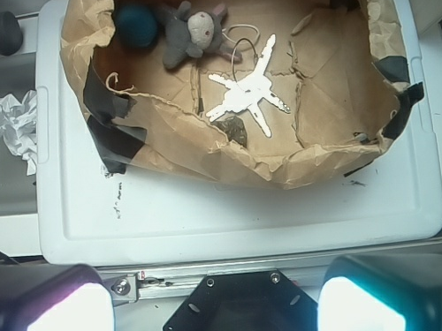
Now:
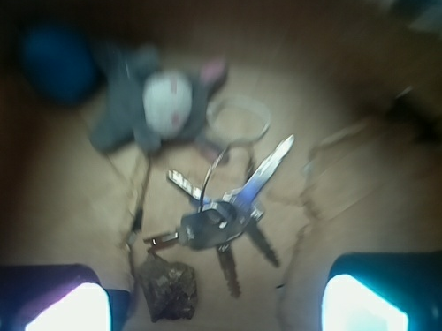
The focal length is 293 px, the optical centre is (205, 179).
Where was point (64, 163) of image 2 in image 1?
[150, 85]
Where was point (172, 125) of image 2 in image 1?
[207, 37]
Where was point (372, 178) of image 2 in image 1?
[331, 46]
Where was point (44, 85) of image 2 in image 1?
[133, 38]
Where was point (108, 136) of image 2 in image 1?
[173, 57]
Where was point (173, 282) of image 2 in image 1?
[230, 123]
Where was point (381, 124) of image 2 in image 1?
[327, 13]
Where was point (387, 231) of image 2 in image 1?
[350, 74]
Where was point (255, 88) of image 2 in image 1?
[246, 15]
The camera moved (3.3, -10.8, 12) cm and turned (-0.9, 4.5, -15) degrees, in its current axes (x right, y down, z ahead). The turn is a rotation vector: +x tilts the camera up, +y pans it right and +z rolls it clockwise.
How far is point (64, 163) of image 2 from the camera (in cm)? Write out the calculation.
In image 1: (150, 85)
Lens distortion: small
Corrected for the turn = (150, 85) rotated by (0.9, -4.5, 15) degrees = (153, 64)
Parallax in y = 64 - 163 = -99 px
Pixels from centre = 64 - 179 = -115 px
Depth = (focal length · move down - pixels from centre · move ahead) / parallax = (293 · (-10.8) - (-115) · 12) / (-99) = (-3164.4 - (-1380)) / (-99) = -1784.4 / (-99) = 18.0 cm
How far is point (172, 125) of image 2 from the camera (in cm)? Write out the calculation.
In image 1: (207, 37)
Lens distortion: small
Corrected for the turn = (207, 37) rotated by (0.9, -4.5, 15) degrees = (222, 34)
Parallax in y = 34 - 125 = -91 px
Pixels from centre = 34 - 179 = -145 px
Depth = (focal length · move down - pixels from centre · move ahead) / parallax = (293 · (-10.8) - (-145) · 12) / (-91) = (-3164.4 - (-1740)) / (-91) = -1424.4 / (-91) = 15.7 cm
